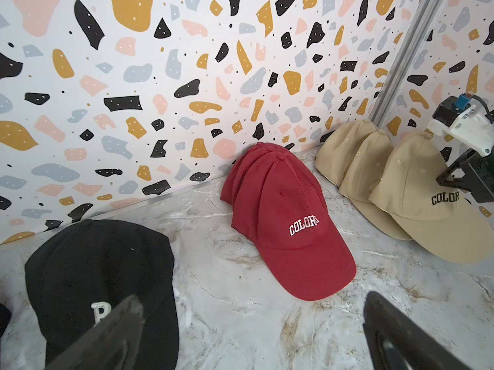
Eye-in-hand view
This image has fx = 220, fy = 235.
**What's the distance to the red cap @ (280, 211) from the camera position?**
38.7 cm.

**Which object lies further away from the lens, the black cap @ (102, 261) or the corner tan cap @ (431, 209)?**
The corner tan cap.

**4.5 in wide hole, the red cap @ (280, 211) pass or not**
No.

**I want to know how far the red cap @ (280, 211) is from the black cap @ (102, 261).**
26.7 cm.

